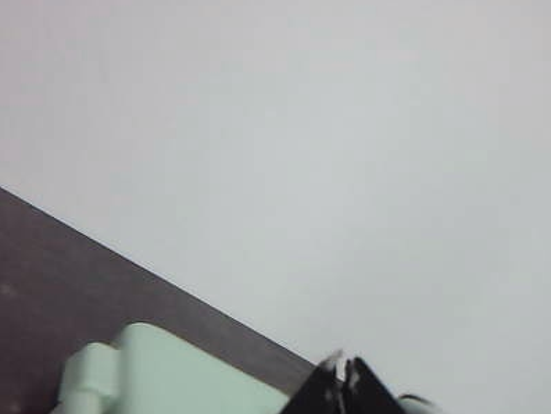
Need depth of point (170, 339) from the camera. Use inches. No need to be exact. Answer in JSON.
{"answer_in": 17}
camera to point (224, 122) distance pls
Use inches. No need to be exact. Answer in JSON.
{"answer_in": 29}
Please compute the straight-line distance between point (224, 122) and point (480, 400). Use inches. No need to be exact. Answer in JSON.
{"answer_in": 25}
